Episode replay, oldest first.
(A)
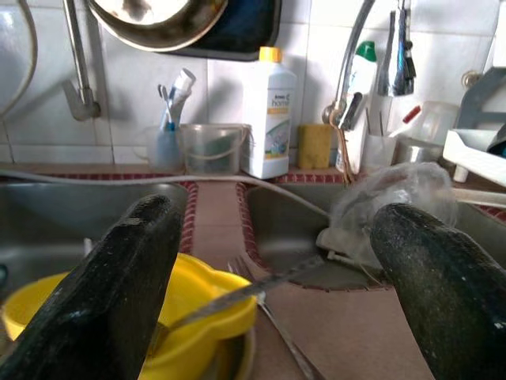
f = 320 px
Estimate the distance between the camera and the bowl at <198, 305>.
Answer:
23 cm.
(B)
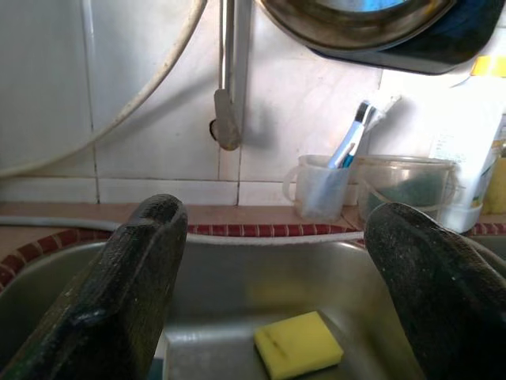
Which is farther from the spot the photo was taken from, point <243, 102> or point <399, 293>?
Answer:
Point <243, 102>.
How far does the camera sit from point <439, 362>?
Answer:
7 cm.
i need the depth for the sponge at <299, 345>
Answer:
39 cm.
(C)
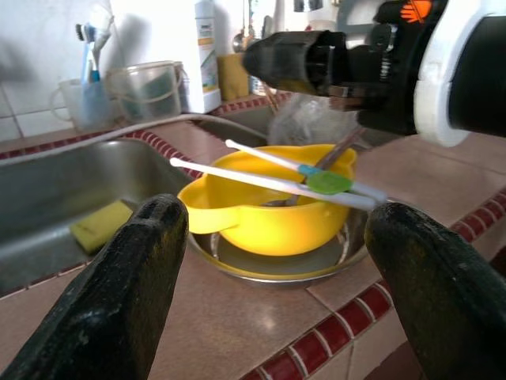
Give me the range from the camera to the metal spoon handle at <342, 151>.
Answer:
26 cm.
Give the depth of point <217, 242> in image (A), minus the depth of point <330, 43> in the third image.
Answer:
24 cm.
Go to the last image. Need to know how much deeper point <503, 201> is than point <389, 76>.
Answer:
17 cm.
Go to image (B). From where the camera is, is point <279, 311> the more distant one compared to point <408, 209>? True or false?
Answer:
True.
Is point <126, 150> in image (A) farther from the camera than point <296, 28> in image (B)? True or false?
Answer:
True.
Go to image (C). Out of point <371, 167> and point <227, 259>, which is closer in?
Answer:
Point <227, 259>.
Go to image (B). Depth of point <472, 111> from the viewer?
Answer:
39 cm.
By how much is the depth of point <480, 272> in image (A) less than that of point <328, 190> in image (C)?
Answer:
13 cm.
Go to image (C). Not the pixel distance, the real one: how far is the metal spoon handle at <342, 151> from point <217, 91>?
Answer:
42 cm.
